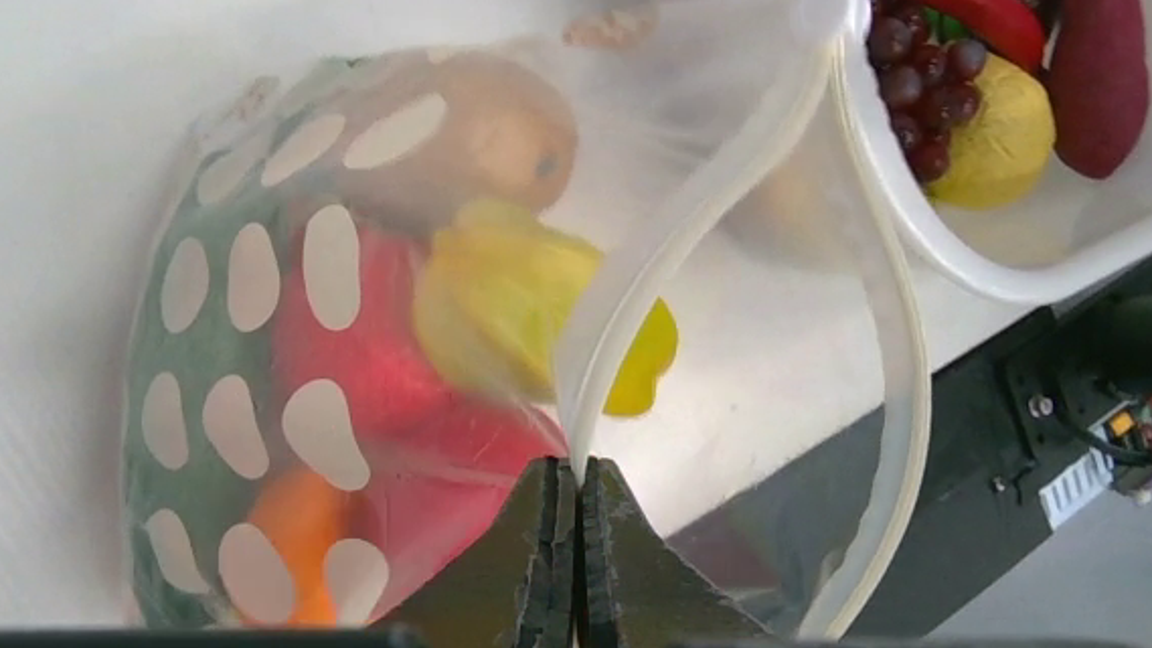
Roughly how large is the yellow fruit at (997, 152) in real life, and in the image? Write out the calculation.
Real span ≈ 6.7 cm
Edge pixels: (972, 208), (1032, 77)
Span in pixels = sqrt((1032 - 972)^2 + (208 - 77)^2) = 144 px
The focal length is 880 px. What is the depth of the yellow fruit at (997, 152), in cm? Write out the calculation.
Depth = focal length * real span / span in pixels = 880 * 6.7 / 144 = 40.9 cm
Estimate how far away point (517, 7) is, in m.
0.41
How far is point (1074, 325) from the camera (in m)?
0.55
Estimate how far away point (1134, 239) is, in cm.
36.5
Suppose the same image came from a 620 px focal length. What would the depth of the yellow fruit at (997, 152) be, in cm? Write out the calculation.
Depth = focal length * real span / span in pixels = 620 * 6.7 / 144 = 28.8 cm
